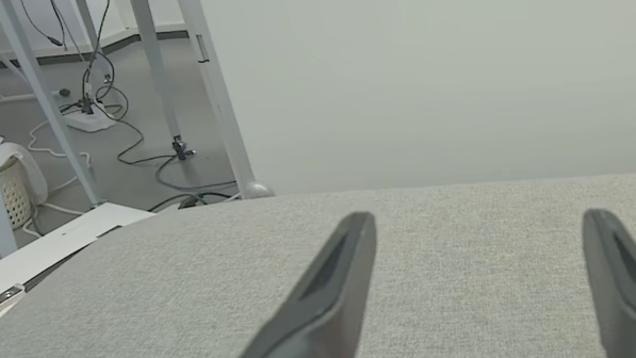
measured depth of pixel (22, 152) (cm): 140.5
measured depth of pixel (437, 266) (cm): 32.0
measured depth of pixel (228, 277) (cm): 37.2
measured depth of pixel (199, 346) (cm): 31.5
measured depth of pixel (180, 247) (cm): 43.1
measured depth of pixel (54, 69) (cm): 274.5
